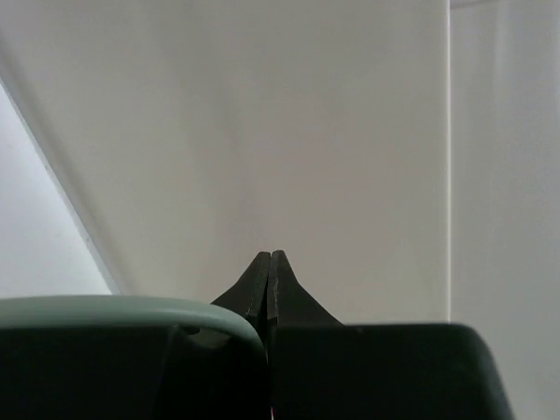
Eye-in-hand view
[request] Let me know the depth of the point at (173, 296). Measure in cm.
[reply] about 66.6 centimetres
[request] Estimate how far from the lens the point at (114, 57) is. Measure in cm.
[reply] about 45.0 centimetres
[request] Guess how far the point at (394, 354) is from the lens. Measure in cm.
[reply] about 3.2 centimetres
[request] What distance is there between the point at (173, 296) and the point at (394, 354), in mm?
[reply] about 681 millimetres
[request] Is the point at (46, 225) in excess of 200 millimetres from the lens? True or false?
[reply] true
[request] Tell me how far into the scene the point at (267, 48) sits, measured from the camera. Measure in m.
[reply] about 0.413 metres
